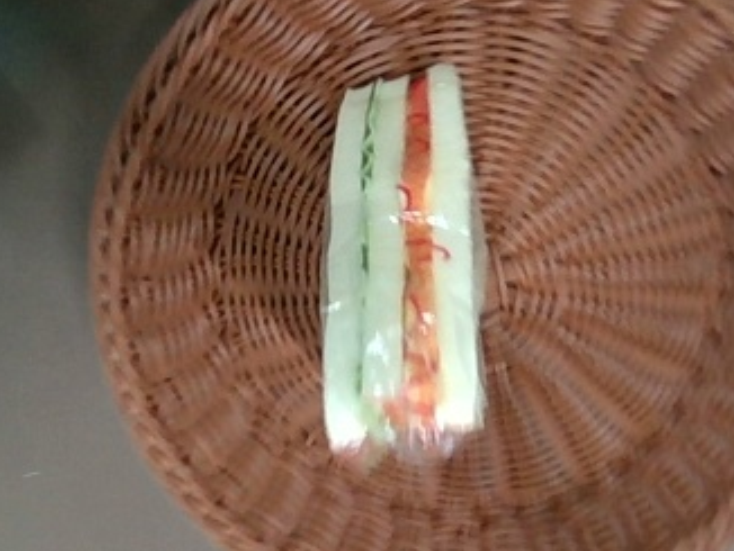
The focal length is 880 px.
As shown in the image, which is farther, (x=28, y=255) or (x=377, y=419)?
(x=28, y=255)

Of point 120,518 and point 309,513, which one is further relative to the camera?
point 120,518

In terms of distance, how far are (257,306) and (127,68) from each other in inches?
4.59

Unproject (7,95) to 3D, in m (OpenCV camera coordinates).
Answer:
(-0.157, -0.078, 0.390)

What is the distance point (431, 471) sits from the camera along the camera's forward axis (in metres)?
0.391

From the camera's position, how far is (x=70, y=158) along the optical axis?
1.289 ft

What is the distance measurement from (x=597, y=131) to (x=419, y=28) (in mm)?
83

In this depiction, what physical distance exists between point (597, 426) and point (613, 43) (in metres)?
0.160

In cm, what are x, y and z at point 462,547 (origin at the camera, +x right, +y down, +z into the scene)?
(4.2, 12.1, 37.8)

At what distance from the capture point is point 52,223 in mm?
399

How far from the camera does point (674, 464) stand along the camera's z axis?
0.362m

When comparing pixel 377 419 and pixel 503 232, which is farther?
pixel 503 232

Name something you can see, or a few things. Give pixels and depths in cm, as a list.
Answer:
- basket (676, 223): 35.7 cm

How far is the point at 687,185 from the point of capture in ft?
1.160

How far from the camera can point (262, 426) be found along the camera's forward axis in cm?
38.9

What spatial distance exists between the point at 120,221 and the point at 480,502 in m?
0.197

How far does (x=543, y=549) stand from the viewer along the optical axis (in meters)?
0.370

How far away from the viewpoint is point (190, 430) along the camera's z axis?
36.9 cm
